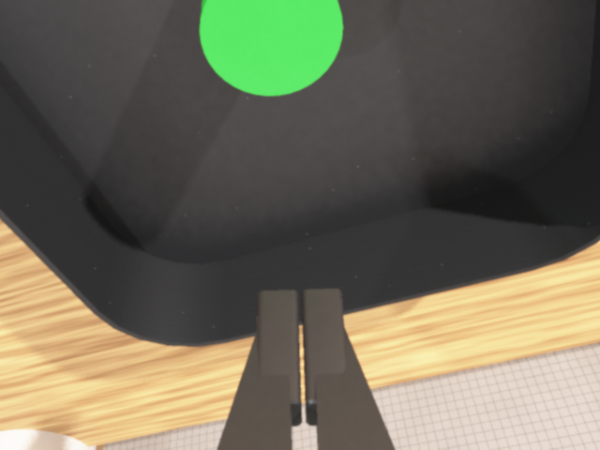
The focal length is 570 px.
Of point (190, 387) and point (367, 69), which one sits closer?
point (367, 69)

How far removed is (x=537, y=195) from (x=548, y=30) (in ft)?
0.243

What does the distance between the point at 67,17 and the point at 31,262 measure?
139 mm

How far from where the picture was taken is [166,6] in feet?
0.640

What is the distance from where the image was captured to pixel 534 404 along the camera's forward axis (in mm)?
578

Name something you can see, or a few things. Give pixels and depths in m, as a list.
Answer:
- bin [303,176]: 0.255 m

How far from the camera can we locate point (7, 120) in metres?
0.209

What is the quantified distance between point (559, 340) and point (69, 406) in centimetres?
33.2

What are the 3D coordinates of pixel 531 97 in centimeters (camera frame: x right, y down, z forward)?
(9.3, -5.2, 23.5)

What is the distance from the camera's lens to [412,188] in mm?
266

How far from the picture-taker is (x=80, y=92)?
0.708 ft

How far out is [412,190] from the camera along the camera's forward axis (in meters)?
0.267

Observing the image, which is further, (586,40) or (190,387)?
(190,387)

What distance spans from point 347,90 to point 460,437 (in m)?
0.462

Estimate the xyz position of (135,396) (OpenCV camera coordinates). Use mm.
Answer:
(-112, 117, 389)

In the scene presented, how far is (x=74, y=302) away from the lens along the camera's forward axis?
1.020 ft

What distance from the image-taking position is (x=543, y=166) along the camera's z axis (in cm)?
26.3
